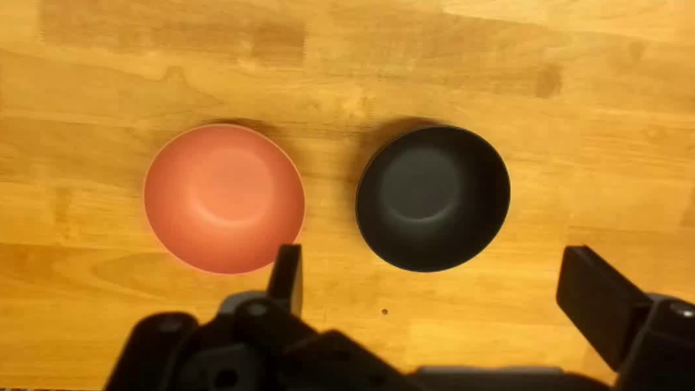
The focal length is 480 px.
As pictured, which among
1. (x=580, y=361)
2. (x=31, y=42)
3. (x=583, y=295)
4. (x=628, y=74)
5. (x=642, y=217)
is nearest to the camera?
(x=583, y=295)

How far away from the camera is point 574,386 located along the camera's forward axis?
9.1 centimetres

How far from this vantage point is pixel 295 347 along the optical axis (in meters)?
0.09

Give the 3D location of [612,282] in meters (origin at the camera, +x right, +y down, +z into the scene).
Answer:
(0.072, 0.024, 0.132)

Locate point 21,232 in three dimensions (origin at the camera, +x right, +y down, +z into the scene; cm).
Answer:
(-39.5, 4.5, 57.5)

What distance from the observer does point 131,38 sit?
51.1 cm

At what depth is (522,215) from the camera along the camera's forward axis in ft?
2.03

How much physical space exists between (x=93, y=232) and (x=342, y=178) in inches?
12.25

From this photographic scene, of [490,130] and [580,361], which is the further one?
[580,361]

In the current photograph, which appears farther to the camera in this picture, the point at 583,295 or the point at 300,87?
the point at 300,87

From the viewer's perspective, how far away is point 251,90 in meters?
0.54

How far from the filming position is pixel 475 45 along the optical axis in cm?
54.2

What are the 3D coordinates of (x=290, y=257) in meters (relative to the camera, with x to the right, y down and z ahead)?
(-0.017, 0.019, 0.144)

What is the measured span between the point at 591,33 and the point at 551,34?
4.6 cm

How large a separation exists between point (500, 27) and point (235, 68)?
0.968 ft

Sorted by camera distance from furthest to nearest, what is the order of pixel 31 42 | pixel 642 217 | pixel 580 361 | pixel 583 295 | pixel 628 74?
pixel 580 361
pixel 642 217
pixel 628 74
pixel 31 42
pixel 583 295

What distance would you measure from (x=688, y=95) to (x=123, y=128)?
660 mm

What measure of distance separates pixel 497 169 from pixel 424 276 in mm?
186

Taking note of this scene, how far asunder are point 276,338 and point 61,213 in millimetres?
571

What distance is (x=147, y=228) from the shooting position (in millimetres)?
585

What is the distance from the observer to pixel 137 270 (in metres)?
0.60

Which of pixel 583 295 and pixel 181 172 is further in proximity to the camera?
pixel 181 172

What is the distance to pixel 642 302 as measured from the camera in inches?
4.93
